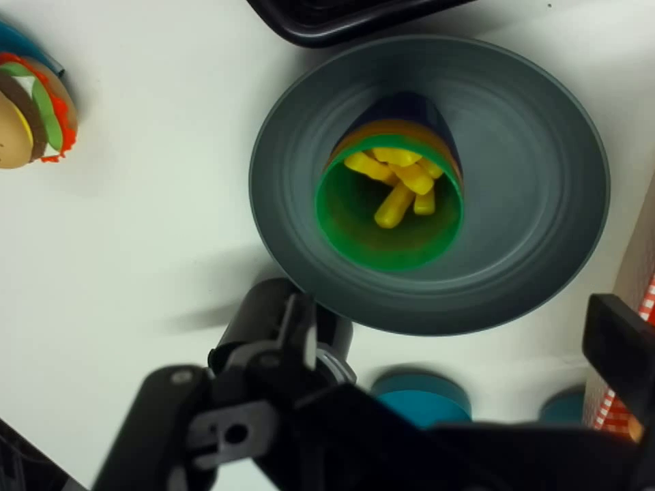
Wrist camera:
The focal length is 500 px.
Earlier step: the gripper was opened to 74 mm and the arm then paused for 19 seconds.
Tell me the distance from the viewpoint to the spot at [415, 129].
Depth: 25.7 centimeters.

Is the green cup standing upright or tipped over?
Tipped over

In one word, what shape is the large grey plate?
Round

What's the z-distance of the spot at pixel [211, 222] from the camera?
I'd say 44.7 centimeters.

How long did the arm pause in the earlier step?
19 seconds

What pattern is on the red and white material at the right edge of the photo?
Checkered

